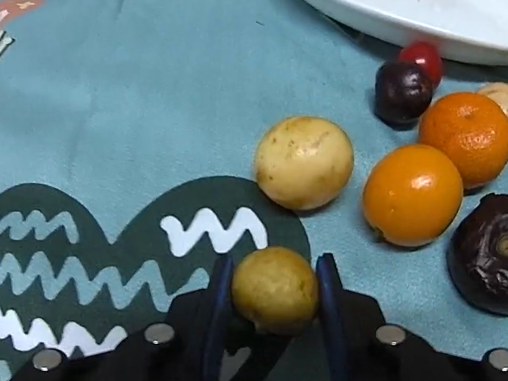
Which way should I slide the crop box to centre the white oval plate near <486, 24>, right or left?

Right

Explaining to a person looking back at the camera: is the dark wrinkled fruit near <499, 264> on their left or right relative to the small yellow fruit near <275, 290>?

Left

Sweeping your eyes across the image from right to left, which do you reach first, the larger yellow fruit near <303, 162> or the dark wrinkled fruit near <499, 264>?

The dark wrinkled fruit

